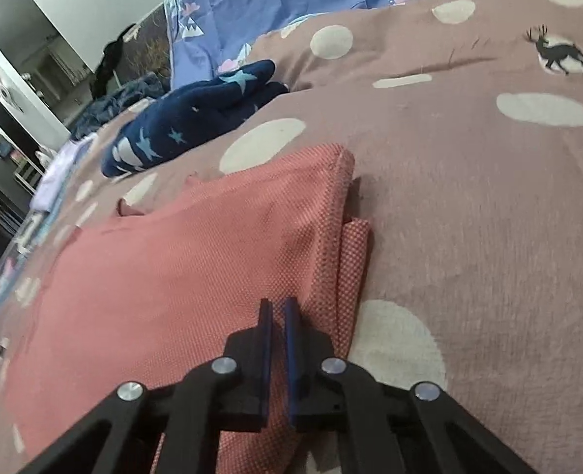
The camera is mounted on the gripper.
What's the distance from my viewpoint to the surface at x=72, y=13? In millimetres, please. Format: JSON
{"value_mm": 1073}
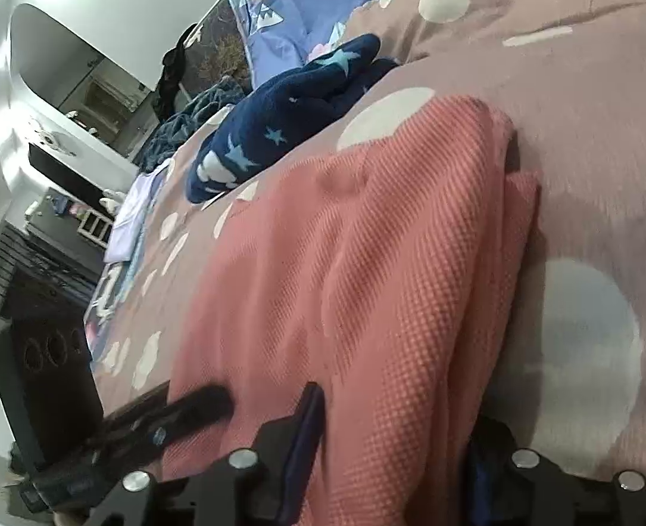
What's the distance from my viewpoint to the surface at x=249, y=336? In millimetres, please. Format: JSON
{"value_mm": 127}
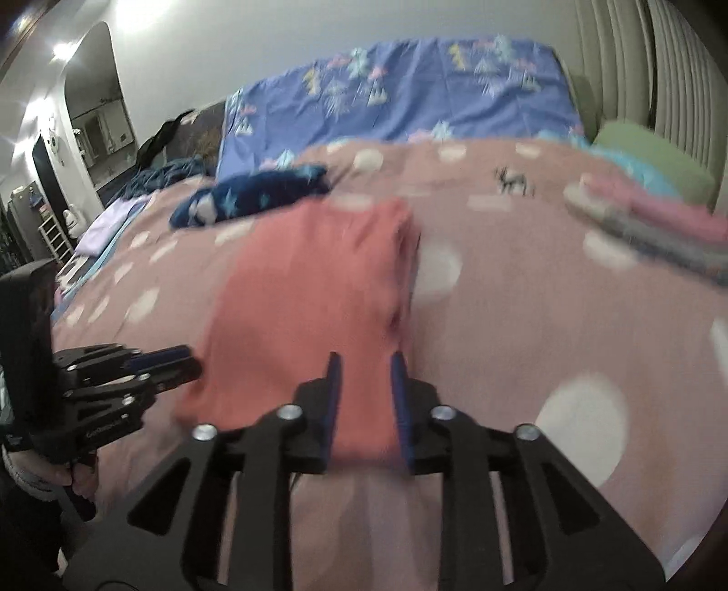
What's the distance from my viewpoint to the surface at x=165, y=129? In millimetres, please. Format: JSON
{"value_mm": 1013}
